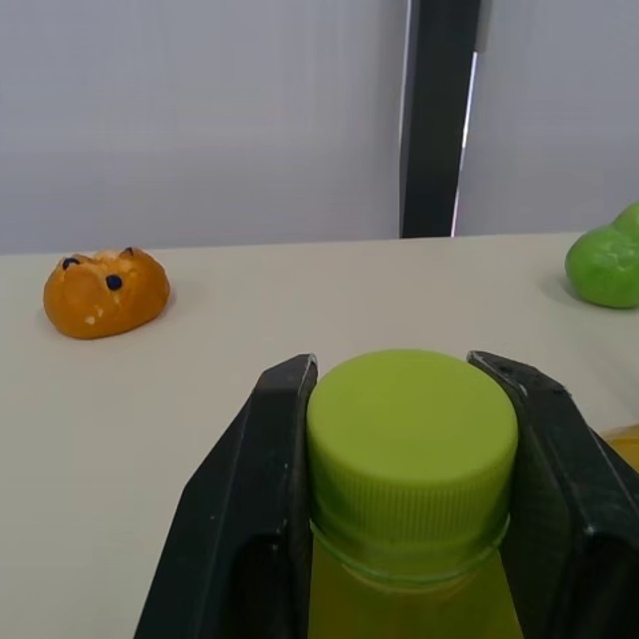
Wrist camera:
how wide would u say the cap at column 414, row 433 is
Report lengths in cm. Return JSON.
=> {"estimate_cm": 2.7}
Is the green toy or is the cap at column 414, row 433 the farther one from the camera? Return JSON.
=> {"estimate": "green toy"}
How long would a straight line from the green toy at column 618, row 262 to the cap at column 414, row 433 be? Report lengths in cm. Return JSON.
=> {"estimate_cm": 37.2}
